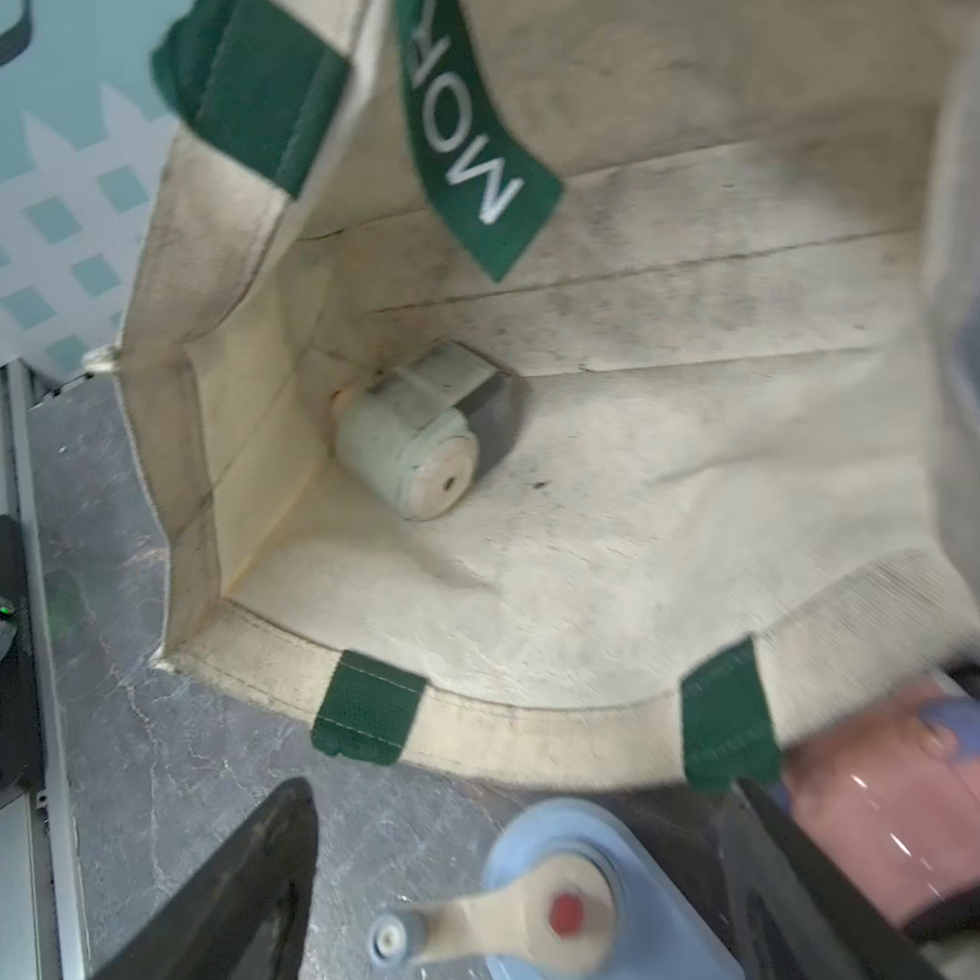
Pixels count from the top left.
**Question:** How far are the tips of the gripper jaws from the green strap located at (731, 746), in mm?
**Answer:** 107 millimetres

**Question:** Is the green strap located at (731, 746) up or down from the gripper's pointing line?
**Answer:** down

